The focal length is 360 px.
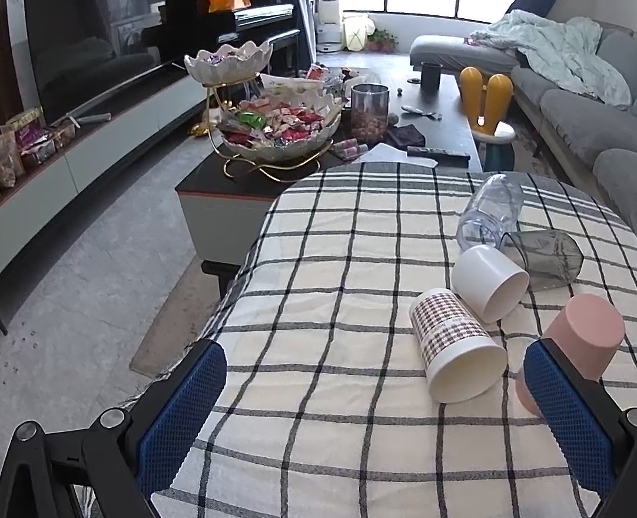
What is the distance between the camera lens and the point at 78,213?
143.1 centimetres

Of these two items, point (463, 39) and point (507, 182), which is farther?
point (463, 39)

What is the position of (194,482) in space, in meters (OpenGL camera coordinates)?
(-0.107, -0.180, -0.242)

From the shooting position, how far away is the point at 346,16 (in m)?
3.885

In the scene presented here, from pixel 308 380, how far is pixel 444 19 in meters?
4.813

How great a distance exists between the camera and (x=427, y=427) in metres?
0.273

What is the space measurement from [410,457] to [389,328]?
0.446 ft

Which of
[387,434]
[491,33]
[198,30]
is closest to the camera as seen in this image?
[387,434]

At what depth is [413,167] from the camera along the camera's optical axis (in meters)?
0.600

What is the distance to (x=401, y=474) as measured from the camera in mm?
244

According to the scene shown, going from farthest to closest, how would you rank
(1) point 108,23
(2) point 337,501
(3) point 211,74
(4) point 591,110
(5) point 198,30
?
(5) point 198,30
(1) point 108,23
(4) point 591,110
(3) point 211,74
(2) point 337,501

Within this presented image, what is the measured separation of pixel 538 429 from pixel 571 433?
25.2 cm

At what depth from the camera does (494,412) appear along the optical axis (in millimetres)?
272

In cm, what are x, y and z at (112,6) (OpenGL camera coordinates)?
(-121.2, 132.8, -139.2)

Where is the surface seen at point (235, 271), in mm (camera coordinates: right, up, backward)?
(-210, -34, -895)

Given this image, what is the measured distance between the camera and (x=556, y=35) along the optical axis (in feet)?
5.696

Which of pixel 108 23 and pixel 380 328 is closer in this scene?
pixel 380 328

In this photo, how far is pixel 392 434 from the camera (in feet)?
0.894

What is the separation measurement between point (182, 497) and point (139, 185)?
1.688 metres

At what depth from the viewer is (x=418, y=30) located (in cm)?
383.1

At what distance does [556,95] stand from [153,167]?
2.084 metres

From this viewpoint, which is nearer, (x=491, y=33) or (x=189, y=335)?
(x=189, y=335)

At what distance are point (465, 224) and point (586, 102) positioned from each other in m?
1.463
